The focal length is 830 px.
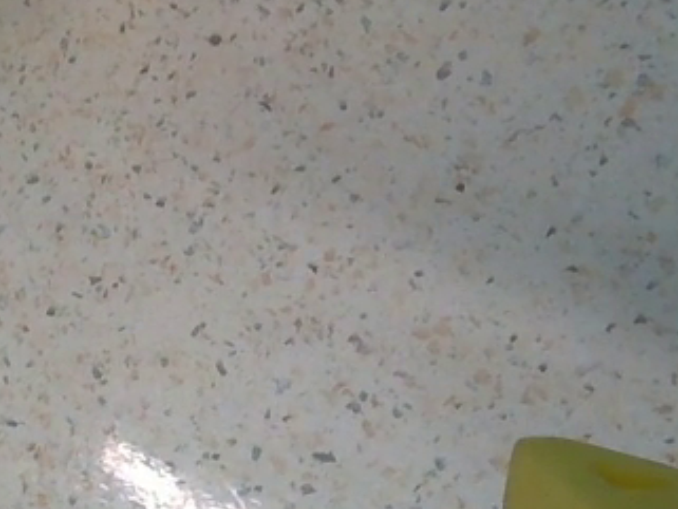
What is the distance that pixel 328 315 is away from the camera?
0.674 feet

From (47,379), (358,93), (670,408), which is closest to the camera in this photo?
(670,408)

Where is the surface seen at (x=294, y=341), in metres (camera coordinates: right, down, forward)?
(-0.011, 0.021, 0.208)

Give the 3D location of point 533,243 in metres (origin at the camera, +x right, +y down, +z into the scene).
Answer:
(0.042, -0.003, 0.191)

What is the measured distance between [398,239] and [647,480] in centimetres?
11.9

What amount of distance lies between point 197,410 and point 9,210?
8.5cm

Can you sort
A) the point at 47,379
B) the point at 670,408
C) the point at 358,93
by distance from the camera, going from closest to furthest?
the point at 670,408, the point at 358,93, the point at 47,379

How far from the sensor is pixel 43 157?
235 millimetres

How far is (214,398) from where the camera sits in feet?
0.706

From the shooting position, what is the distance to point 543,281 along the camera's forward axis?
0.190 m

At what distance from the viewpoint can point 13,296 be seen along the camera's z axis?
238mm

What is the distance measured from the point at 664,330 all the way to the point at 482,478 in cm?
5.0

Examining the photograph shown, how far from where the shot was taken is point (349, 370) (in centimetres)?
20.4

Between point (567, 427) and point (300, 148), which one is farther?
point (300, 148)

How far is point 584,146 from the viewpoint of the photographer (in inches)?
7.37

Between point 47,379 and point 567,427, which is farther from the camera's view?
point 47,379

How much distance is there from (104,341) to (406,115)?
10.3cm

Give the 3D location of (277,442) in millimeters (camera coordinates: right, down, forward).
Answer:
(-16, 46, 209)

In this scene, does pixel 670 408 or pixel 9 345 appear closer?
pixel 670 408

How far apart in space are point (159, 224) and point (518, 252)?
0.306 ft

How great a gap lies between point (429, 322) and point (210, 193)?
66 millimetres

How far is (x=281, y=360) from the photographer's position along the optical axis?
209 mm

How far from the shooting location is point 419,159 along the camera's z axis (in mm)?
199
